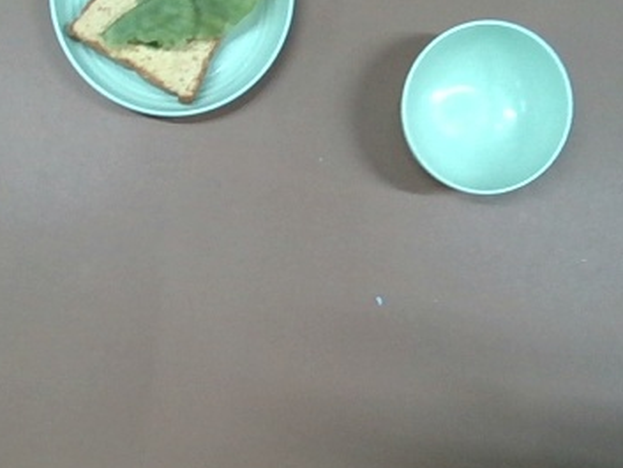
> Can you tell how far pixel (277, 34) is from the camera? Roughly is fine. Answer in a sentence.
The camera is 575 mm from pixel (277, 34).
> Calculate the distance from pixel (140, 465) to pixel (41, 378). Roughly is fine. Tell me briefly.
Just about 116 mm.
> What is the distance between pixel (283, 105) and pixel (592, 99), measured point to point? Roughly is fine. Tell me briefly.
Approximately 267 mm.
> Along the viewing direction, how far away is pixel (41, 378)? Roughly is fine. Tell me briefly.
Approximately 568 mm.
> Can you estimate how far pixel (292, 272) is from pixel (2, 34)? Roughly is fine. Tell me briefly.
About 320 mm.
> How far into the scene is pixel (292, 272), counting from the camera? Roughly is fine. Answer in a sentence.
I'd say 596 mm.
